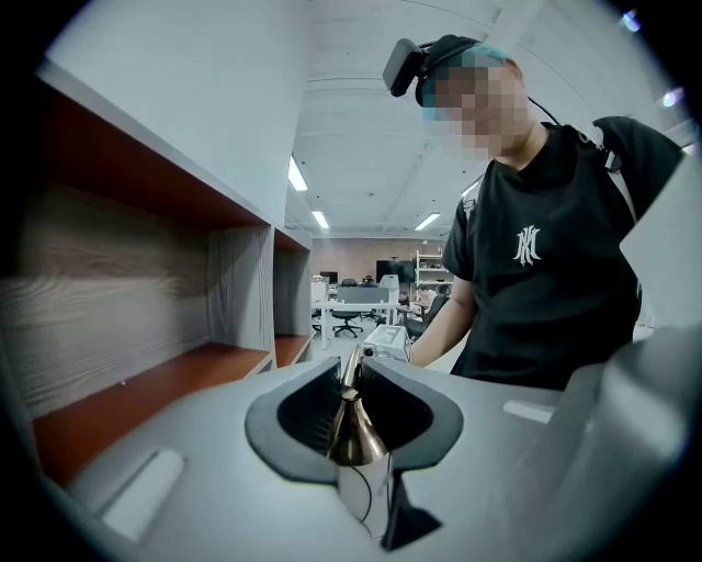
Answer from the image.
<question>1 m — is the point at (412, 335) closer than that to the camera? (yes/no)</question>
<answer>no</answer>
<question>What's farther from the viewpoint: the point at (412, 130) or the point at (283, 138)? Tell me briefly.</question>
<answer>The point at (412, 130) is further away.</answer>
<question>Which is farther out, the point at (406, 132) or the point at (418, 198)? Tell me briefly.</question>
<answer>Looks like the point at (418, 198).</answer>
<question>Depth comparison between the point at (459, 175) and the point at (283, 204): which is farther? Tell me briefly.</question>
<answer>It's the point at (459, 175).</answer>
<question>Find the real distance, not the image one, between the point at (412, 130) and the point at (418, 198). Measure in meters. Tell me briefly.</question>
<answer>1.86 m</answer>
